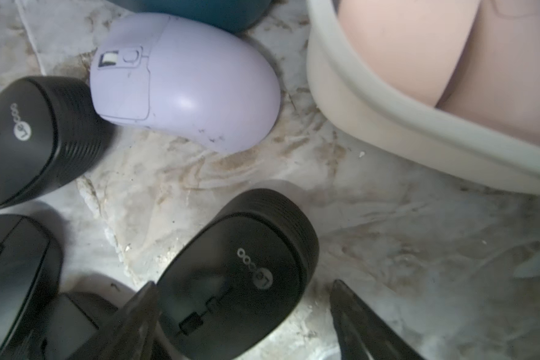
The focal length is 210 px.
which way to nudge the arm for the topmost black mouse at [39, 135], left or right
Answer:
left
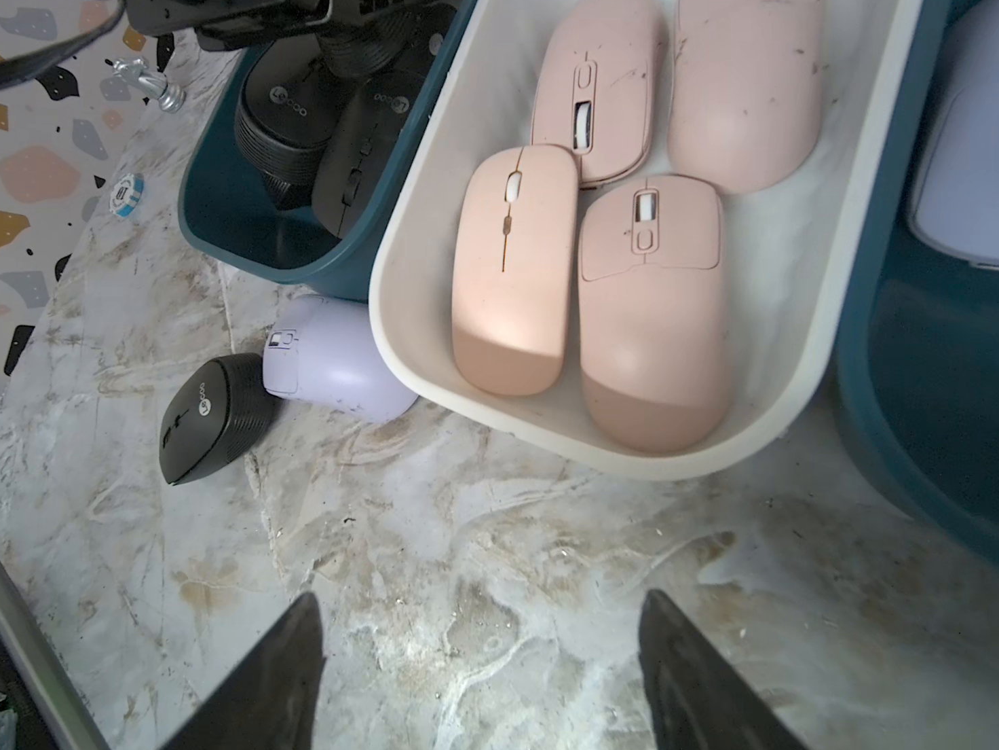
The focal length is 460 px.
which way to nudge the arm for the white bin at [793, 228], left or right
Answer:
right
